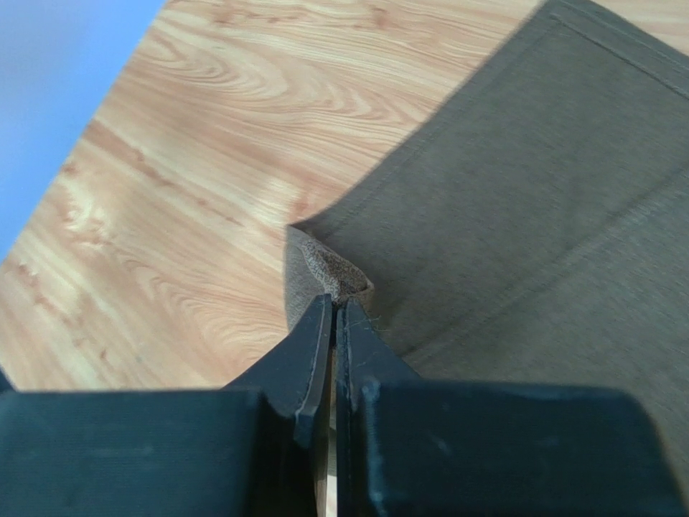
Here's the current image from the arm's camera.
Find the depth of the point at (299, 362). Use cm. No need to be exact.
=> 9 cm
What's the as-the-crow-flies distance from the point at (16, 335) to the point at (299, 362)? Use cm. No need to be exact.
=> 50 cm
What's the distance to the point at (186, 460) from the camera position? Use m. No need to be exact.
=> 0.03 m
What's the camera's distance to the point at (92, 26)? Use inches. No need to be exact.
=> 20 in
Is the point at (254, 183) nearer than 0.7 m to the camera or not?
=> yes
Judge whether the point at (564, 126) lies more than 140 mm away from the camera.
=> yes
